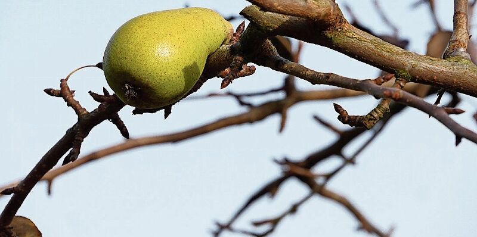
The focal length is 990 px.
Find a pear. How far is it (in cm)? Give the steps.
Position in the image: (162, 54)
Edges: (110, 85), (223, 18)
Size in pixels = √((223 - 110)² + (85 - 18)²) = 131 px
Actual size ≈ 8.7 cm
Depth = focal length · actual size / size in pixels = 990 · 8.7 / 131 = 65.7 cm
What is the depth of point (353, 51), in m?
0.589
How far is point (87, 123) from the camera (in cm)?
69.1
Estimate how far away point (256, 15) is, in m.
0.584
